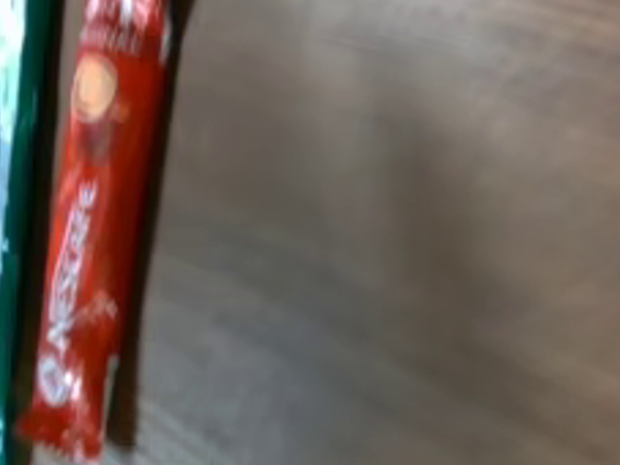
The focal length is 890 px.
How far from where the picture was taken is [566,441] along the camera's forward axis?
0.18 m

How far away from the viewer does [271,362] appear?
0.22 metres

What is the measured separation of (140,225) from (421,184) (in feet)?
0.28

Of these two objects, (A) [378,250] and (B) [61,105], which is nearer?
(A) [378,250]

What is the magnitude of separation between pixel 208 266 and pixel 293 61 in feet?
0.19

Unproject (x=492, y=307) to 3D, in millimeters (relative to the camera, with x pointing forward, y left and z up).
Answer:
(190, -39, -16)

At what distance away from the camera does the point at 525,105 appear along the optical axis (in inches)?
7.30

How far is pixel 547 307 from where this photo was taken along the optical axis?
184mm

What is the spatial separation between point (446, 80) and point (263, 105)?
49mm

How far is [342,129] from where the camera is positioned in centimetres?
20.9

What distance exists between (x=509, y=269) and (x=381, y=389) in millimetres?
42

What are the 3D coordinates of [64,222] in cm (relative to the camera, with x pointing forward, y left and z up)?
(24.7, 6.9, 0.3)

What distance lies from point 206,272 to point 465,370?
0.247 feet

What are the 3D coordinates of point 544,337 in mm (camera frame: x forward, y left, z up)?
(184, -49, -22)

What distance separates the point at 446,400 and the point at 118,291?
0.10m

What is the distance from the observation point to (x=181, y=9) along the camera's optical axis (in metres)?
0.23

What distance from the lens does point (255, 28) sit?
0.22m

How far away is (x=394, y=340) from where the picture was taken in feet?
0.67

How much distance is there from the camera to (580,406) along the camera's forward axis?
18.1 cm
